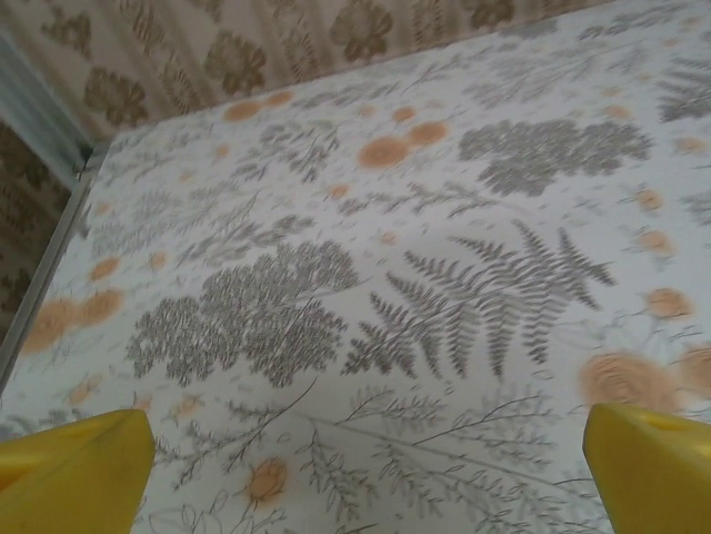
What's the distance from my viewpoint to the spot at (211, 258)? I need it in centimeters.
31.6 centimeters
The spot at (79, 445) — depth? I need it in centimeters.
7.4 centimeters
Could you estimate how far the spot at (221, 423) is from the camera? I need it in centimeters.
23.3 centimeters
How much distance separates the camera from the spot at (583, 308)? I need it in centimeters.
23.2 centimeters
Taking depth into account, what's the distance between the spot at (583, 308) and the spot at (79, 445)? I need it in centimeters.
23.1 centimeters
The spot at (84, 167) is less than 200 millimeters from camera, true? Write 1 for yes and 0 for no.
0
